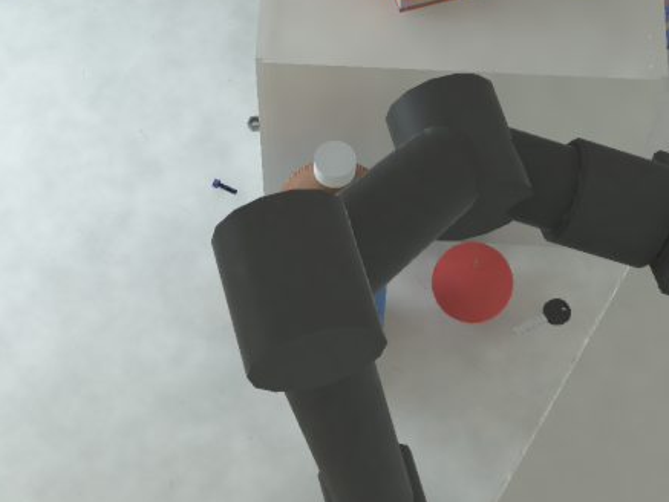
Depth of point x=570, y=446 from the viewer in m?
2.37
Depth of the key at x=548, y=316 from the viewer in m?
1.45
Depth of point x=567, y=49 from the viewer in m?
1.24
